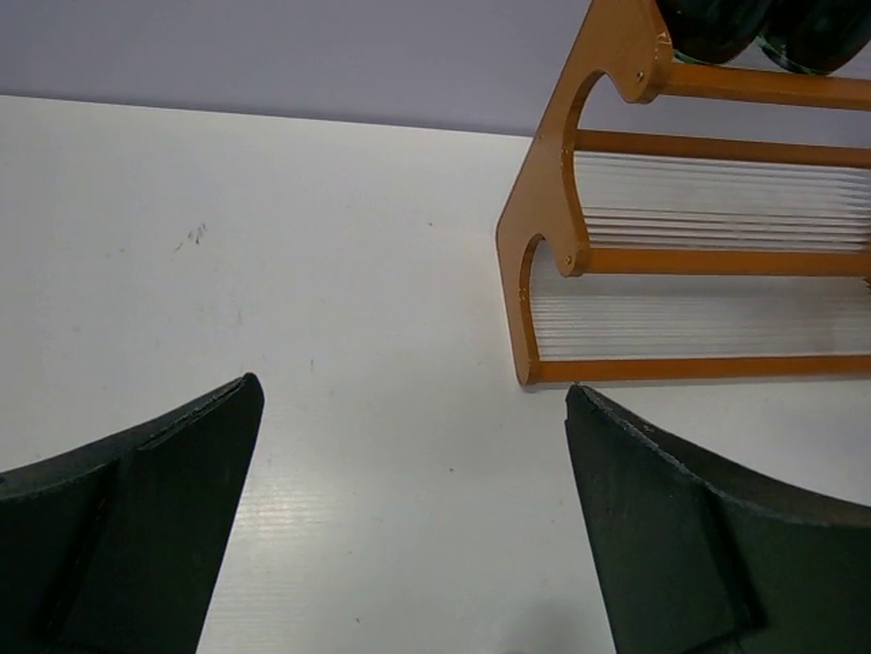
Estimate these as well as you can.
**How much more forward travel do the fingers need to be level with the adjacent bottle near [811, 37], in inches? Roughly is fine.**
about 10 inches

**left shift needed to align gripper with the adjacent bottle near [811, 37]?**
no

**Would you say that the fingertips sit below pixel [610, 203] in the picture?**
yes

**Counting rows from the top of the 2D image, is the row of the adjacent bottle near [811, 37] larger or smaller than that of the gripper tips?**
smaller

